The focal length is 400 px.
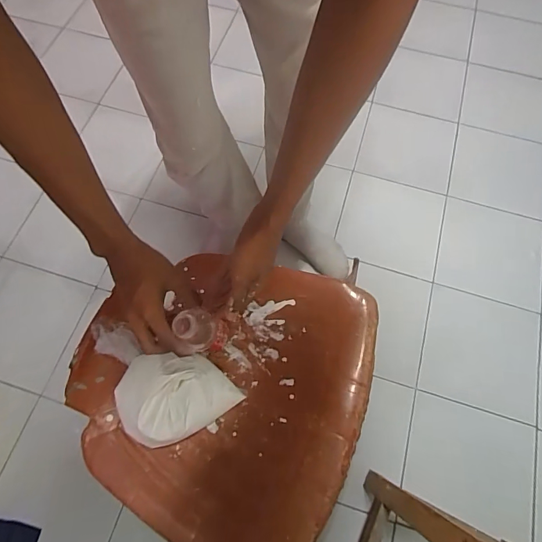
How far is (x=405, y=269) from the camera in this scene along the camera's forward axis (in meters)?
1.149

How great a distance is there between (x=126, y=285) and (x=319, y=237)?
0.739 metres

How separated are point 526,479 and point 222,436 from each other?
801mm

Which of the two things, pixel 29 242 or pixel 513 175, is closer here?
pixel 29 242

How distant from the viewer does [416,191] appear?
1.240 meters

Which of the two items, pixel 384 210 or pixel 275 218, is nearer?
pixel 275 218

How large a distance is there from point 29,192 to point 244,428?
1.147 metres

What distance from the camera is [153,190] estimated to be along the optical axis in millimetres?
1203

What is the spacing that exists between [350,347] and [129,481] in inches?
14.66

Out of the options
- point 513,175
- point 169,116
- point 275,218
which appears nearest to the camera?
point 275,218

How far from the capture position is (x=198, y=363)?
24.53 inches

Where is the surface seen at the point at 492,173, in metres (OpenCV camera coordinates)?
(0.709, -0.313, 1.274)

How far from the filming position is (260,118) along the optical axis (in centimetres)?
129.9

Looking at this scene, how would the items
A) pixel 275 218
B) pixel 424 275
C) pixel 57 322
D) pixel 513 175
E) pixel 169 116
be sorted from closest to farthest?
pixel 275 218 → pixel 169 116 → pixel 57 322 → pixel 424 275 → pixel 513 175

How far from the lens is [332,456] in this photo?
584 mm

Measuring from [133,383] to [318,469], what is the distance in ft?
0.970

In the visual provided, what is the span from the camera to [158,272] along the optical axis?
0.493 meters

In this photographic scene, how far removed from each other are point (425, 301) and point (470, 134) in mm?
622

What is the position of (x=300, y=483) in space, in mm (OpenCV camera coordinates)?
(40, 292, 573)

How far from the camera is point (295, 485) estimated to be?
1.877ft

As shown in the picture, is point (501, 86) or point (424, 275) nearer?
point (424, 275)

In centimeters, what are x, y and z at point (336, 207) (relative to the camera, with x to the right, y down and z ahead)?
(19.1, -18.8, 116.3)

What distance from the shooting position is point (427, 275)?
113.3cm
